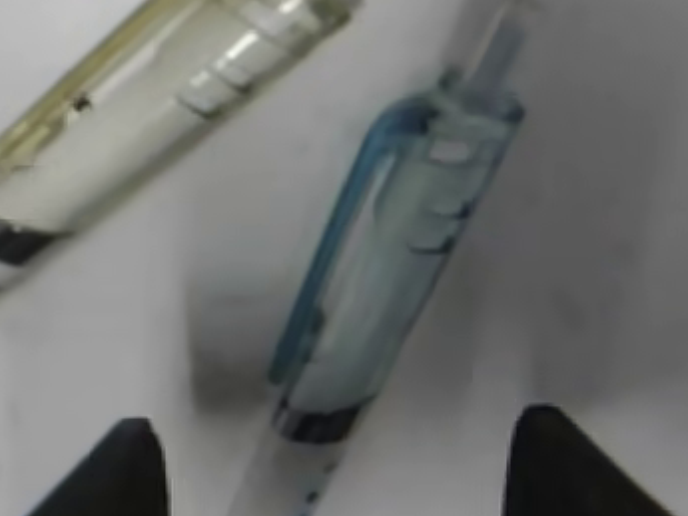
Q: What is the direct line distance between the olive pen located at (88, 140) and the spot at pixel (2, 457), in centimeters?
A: 5.3 centimeters.
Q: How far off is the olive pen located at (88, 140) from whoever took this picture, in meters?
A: 0.112 meters.
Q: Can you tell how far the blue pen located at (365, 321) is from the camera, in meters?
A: 0.122 meters.
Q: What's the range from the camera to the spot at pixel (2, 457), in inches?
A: 5.4 inches.
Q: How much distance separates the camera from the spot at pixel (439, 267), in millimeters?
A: 119 millimeters.
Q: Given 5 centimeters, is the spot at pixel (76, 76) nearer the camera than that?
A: No.
